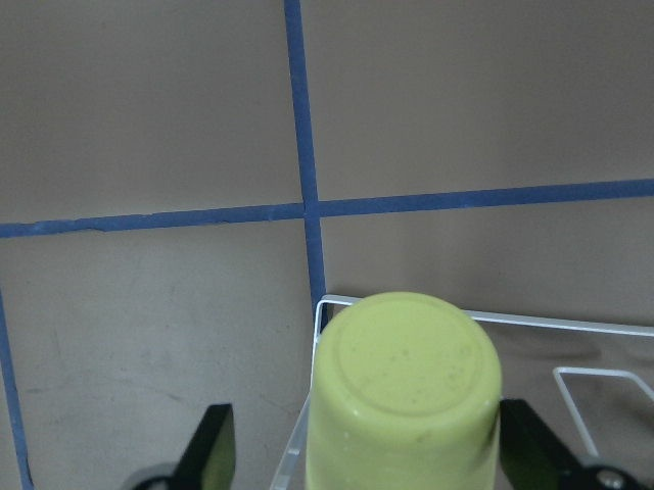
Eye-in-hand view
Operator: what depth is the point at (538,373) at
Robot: That's 293 millimetres.
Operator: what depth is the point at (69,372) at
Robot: That's 344 millimetres.
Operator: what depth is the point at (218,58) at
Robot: That's 297 millimetres.
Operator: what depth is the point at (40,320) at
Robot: That's 342 millimetres.
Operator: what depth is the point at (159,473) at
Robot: That's 342 millimetres.
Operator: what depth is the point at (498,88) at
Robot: That's 275 millimetres.
